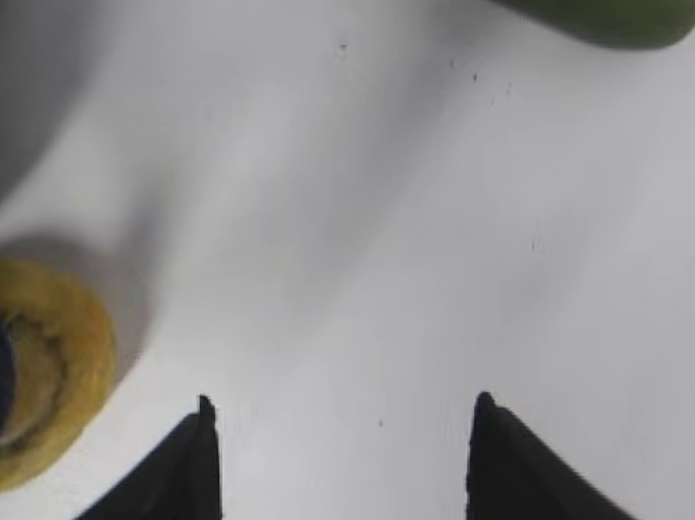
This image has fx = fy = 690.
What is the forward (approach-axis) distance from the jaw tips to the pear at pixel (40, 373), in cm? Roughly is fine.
Approximately 8 cm.
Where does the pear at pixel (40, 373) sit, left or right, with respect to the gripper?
Left.
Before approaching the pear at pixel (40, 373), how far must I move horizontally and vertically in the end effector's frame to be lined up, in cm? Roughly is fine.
9 cm left, 3 cm down.
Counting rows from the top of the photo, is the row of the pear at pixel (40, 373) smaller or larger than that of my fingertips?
Smaller.
